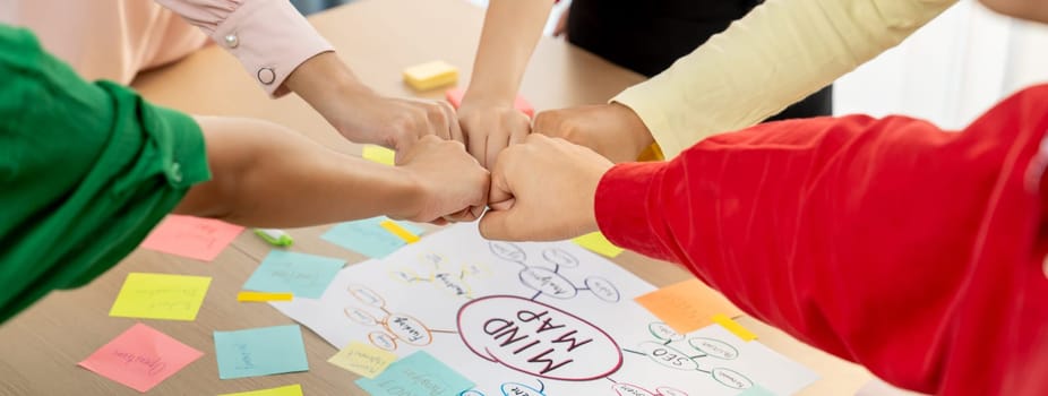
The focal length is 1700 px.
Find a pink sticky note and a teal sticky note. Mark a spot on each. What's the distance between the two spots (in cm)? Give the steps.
Pink sticky note: pixel (191, 237), depth ≈ 133.9 cm
Teal sticky note: pixel (368, 237), depth ≈ 135.0 cm
Gap across the image ≈ 13.8 cm
Depth gap = 135.0 - 133.9 = 1.1 cm
Total distance = √(gap across the image² + depth gap²) = √(13.8² + 1.1²) = 13.8 cm
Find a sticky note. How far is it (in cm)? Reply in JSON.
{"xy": [687, 306], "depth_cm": 127.6}
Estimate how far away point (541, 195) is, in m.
1.252
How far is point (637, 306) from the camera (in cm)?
127.4
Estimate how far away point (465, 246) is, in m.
1.344
